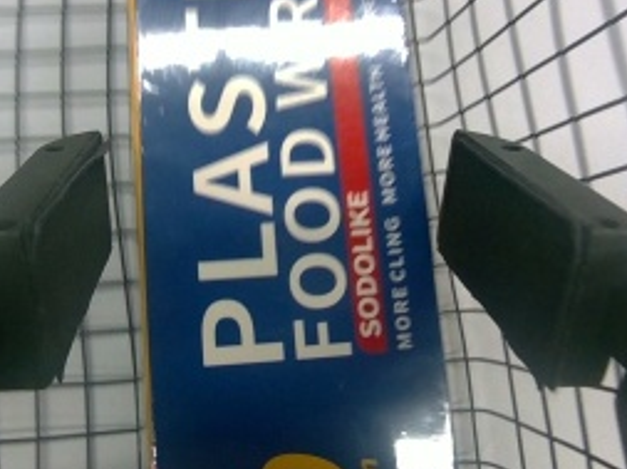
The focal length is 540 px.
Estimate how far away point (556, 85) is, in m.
0.16
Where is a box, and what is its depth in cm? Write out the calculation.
Location: (296, 366)
Endpoints: (140, 193), (419, 177)
Size in the image = √((419 − 140)² + (193 − 177)²) = 279 px
Actual size ≈ 4.9 cm
Distance from the camera = focal length × actual size ÷ size in the image = 540 × 4.9 ÷ 279 = 9.5 cm
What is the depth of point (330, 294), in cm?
9.2
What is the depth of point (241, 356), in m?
0.09
